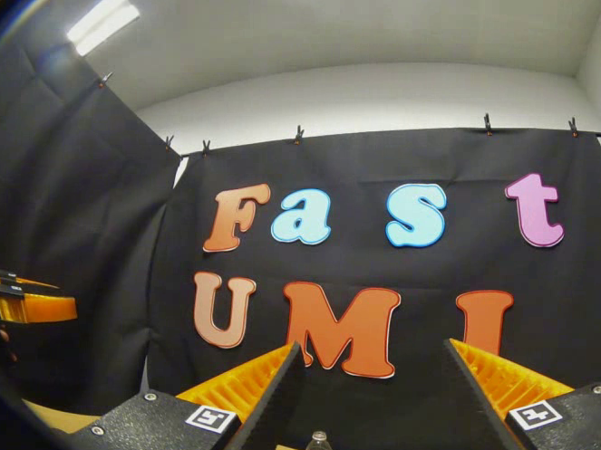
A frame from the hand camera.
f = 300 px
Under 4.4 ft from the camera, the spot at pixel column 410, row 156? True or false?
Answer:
true
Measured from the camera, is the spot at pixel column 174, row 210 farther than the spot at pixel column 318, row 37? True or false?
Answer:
false
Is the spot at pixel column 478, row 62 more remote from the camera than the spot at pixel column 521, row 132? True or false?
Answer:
true
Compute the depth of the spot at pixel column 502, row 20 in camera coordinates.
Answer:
4.1 ft
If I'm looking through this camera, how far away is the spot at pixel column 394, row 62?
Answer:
7.1 ft
